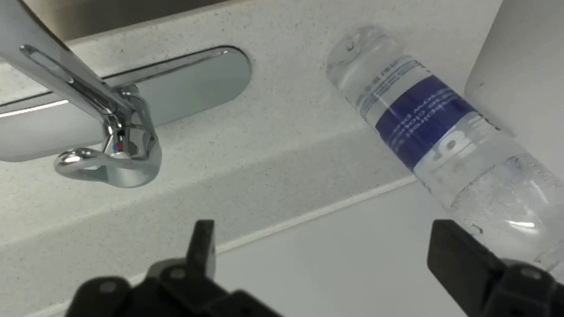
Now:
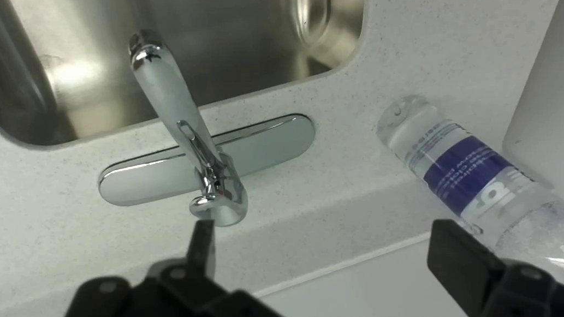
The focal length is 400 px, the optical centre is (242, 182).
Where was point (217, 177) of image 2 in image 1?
[122, 126]
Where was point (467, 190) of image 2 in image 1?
[423, 140]
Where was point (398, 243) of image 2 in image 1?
[346, 199]
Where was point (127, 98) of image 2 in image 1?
hidden
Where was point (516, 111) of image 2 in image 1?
[483, 49]
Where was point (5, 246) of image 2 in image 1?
out of view
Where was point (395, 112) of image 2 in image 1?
[347, 46]
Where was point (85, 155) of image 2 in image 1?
out of view
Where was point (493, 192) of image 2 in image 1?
[452, 143]
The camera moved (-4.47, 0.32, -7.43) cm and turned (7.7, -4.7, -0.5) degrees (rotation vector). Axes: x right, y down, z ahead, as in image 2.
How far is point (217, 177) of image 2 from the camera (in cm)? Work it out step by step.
In image 1: (122, 126)
Lens distortion: small
Without the rotation = (122, 126) rotated by (-7.7, 4.7, 0.5) degrees = (158, 180)
Shift in x = 158 − 217 = -59 px
Pixels from centre = 158 − 242 = -84 px
Depth = (focal length × move right − pixels from centre × move ahead) / shift = (400 × (-4.47) − (-84) × (-7.43)) / (-59) = (-1788 − 624.12) / (-59) = -2412.12 / (-59) = 40.9 cm
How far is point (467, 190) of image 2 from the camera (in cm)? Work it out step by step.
In image 1: (423, 140)
Lens distortion: small
Without the rotation = (423, 140) rotated by (-7.7, 4.7, 0.5) degrees = (463, 195)
Shift in y = 195 − 190 = 5 px, too small to triangulate
Estimated depth ≈ 42.4 cm
